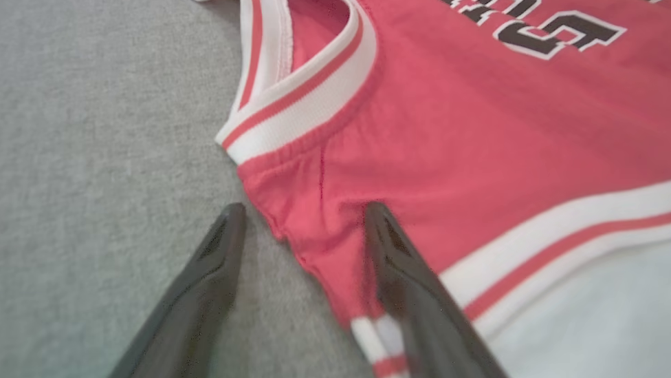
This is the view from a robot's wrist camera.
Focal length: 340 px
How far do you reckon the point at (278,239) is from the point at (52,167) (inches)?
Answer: It comes to 2.9 in.
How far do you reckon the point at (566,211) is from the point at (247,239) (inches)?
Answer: It comes to 3.7 in.
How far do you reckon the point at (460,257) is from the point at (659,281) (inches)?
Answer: It comes to 2.1 in.
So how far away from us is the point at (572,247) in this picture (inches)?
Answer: 3.8 in, roughly.
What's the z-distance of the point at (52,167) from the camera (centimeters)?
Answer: The point at (52,167) sits about 9.5 cm away.
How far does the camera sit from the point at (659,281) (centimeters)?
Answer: Roughly 9.5 cm from the viewpoint.
